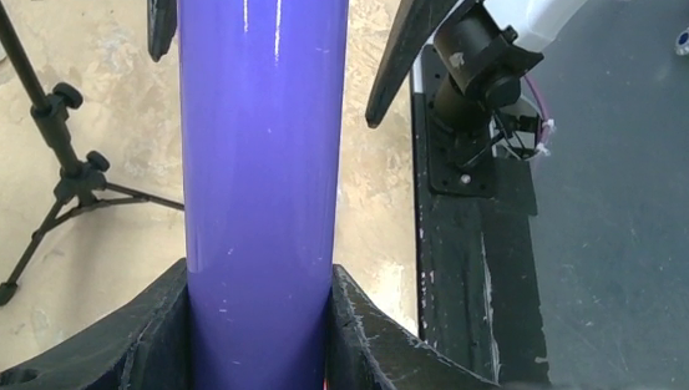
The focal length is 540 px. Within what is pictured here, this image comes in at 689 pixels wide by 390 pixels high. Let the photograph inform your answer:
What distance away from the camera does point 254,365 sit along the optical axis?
0.111 metres

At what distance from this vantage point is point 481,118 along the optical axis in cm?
56.0

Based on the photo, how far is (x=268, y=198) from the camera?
101mm

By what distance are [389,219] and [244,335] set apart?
17.24 inches

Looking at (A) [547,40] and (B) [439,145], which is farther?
(B) [439,145]

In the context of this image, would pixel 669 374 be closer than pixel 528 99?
Yes

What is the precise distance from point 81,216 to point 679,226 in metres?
0.607

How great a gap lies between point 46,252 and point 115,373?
1.488ft

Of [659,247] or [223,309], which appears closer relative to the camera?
[223,309]

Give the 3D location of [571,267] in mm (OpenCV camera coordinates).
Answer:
(219, 70, 548)

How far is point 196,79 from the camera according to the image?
0.098 meters

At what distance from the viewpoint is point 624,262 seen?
0.561 meters

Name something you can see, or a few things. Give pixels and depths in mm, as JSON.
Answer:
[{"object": "glossy purple shaft", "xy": [259, 131], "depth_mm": 97}]

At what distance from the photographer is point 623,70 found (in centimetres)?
69.2

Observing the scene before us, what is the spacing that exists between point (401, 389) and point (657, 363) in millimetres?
542

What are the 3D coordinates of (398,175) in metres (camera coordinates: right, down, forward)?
(0.054, -0.021, 0.569)

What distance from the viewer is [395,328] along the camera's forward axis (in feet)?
0.326

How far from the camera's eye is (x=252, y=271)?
10.5 cm
